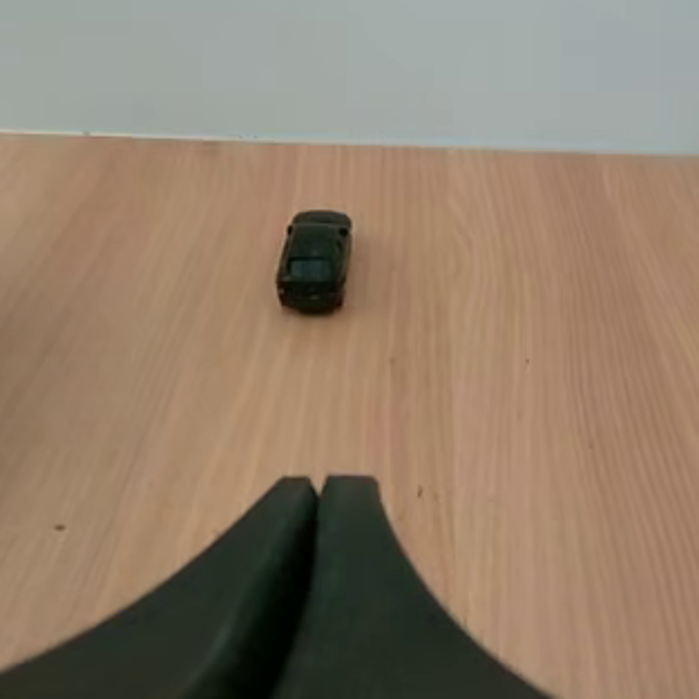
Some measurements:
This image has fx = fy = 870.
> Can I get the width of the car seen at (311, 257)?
29 millimeters
